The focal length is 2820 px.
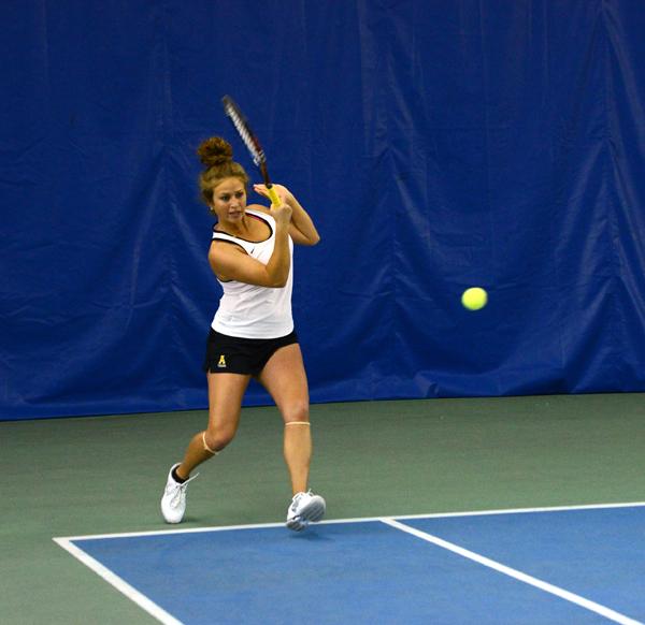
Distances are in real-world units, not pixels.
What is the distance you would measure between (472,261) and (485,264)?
0.35 ft

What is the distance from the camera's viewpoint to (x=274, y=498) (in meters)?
12.3

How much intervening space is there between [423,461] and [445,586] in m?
5.59

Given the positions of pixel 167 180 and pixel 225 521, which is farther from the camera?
pixel 167 180

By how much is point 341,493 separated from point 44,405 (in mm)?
6240

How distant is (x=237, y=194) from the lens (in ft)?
34.8

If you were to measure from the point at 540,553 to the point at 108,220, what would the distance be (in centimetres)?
911

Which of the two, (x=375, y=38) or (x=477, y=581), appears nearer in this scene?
(x=477, y=581)

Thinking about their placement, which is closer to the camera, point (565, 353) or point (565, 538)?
point (565, 538)

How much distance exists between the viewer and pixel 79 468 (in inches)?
568

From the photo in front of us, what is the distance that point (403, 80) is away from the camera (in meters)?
19.2

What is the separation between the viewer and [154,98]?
1842cm

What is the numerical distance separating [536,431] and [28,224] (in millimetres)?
3848

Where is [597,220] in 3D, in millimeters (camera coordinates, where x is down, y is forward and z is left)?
(-640, 19594, -1912)

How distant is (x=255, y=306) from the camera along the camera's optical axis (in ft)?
35.5

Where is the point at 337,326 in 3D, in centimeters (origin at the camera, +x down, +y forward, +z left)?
(10, 1922, -10)

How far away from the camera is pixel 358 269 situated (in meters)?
19.2

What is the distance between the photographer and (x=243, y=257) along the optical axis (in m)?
10.5

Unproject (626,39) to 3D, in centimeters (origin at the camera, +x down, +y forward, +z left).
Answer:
(-191, 1966, -212)

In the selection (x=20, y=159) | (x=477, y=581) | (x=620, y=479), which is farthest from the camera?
(x=20, y=159)

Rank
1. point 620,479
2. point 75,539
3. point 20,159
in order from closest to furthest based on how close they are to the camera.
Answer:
point 75,539
point 620,479
point 20,159

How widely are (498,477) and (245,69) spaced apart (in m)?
6.20

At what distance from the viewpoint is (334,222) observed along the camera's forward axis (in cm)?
1912
